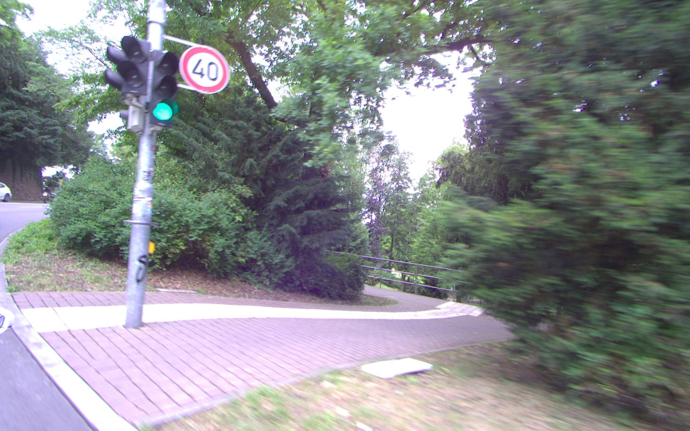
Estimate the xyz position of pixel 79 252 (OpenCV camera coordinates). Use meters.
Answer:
(-5.58, 0.55, 7.42)

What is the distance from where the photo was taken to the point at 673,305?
2571 mm

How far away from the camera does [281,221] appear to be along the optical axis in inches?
395

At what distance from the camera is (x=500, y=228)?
3049 millimetres

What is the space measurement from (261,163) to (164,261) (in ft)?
12.9

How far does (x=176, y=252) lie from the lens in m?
7.61

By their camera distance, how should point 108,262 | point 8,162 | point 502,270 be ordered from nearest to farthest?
point 502,270 → point 108,262 → point 8,162

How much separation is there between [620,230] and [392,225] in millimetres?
52661

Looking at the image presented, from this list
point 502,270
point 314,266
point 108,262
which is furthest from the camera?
point 314,266

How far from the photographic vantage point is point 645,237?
2576mm

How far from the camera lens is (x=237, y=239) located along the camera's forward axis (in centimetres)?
883

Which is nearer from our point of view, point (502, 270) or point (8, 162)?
point (502, 270)

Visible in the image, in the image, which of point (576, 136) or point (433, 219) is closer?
point (576, 136)

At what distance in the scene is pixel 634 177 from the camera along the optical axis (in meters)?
2.58

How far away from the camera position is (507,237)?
297cm

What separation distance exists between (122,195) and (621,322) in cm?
870

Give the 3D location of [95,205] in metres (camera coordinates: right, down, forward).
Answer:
(-5.34, -0.40, 7.55)

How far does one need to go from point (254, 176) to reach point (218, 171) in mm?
965

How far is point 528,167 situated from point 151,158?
4423mm

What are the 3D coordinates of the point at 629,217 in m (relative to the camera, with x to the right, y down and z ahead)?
(2.08, -0.05, 2.61)

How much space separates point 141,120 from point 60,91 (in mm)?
24750

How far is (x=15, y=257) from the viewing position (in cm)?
672

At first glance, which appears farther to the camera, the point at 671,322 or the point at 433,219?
the point at 433,219
